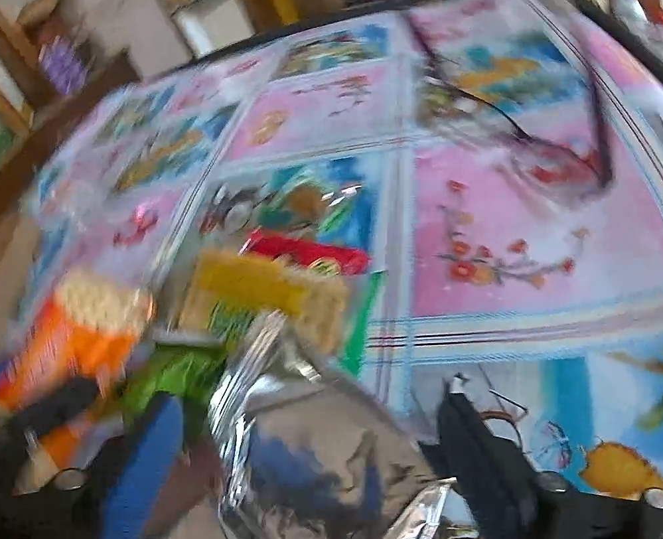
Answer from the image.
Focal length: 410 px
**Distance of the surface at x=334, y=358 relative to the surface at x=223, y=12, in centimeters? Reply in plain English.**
The estimated distance from the surface at x=334, y=358 to the surface at x=223, y=12 is 160.0 centimeters.

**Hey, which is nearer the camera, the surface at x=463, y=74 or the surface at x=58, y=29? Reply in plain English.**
The nearer to the camera, of the surface at x=463, y=74 and the surface at x=58, y=29, is the surface at x=463, y=74.

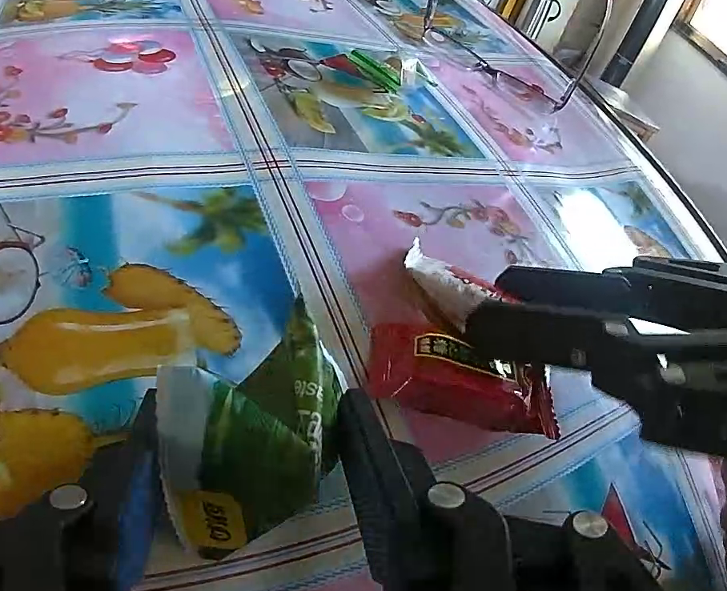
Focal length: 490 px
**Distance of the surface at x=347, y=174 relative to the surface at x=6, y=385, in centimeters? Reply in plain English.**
The estimated distance from the surface at x=347, y=174 to the surface at x=6, y=385 is 16.4 centimeters.

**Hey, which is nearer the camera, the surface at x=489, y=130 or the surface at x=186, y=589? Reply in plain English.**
The nearer to the camera, of the surface at x=489, y=130 and the surface at x=186, y=589, is the surface at x=186, y=589.

